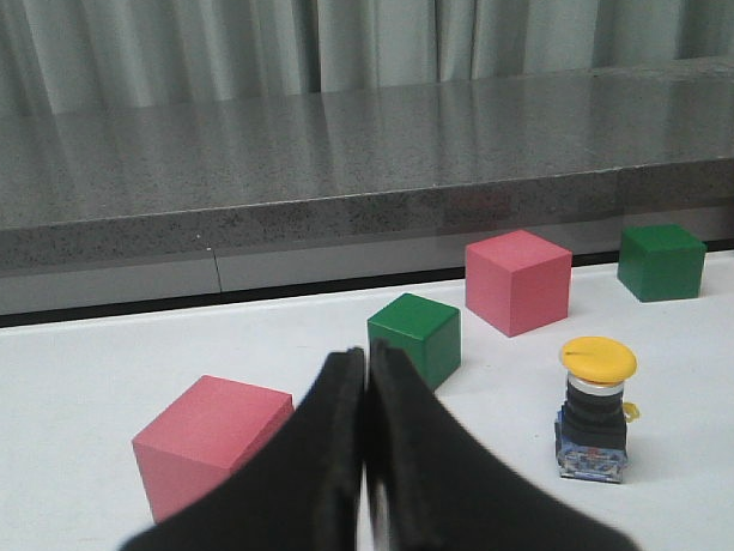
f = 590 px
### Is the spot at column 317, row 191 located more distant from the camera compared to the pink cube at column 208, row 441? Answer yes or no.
yes

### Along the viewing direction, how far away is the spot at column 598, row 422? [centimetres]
The depth is 32.2 cm.

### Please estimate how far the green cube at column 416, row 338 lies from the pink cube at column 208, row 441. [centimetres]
15.2 cm

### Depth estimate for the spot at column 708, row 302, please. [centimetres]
Around 49.6 cm.

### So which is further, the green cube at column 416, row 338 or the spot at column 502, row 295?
The more distant is the spot at column 502, row 295.

